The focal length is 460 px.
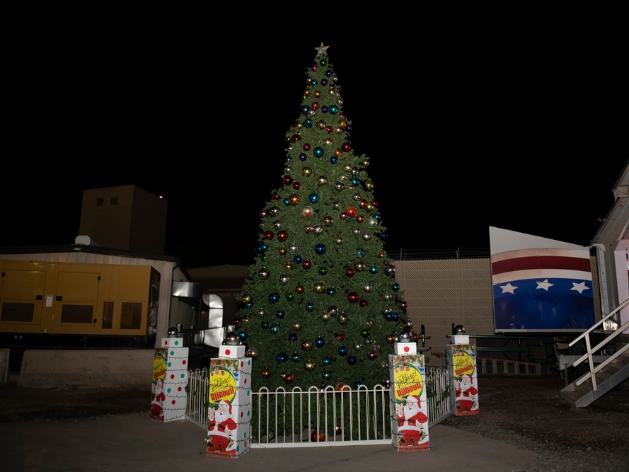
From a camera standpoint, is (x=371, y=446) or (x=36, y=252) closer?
(x=371, y=446)

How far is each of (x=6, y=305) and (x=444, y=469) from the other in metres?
12.1

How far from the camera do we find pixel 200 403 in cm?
761

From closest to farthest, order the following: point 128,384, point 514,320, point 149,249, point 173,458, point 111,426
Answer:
point 173,458 < point 111,426 < point 128,384 < point 514,320 < point 149,249

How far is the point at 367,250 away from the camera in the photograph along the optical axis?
7.62 m

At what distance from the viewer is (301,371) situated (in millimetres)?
7062

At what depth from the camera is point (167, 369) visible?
8203 mm

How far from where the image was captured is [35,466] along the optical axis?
5270 millimetres

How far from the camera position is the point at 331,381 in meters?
7.05

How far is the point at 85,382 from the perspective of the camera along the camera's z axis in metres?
11.8

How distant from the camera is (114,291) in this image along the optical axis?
12762 millimetres

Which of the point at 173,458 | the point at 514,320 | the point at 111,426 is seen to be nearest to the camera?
the point at 173,458

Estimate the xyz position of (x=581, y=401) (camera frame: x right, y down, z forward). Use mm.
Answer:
(4840, 2996, 8297)

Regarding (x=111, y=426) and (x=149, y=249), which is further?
(x=149, y=249)

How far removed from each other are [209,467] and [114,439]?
2.09 meters

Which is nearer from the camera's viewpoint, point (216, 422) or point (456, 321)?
point (216, 422)

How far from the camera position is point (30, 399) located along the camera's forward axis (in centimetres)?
1000

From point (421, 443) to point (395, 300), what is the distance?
2409 millimetres

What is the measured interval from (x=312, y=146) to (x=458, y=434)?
5129 mm

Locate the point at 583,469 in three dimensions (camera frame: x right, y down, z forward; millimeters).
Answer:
(2983, 2590, 5086)

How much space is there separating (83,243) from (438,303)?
11.4 metres

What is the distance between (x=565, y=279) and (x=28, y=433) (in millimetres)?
14117

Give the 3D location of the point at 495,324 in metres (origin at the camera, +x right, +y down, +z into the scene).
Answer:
(5.63, 2.75, 14.28)
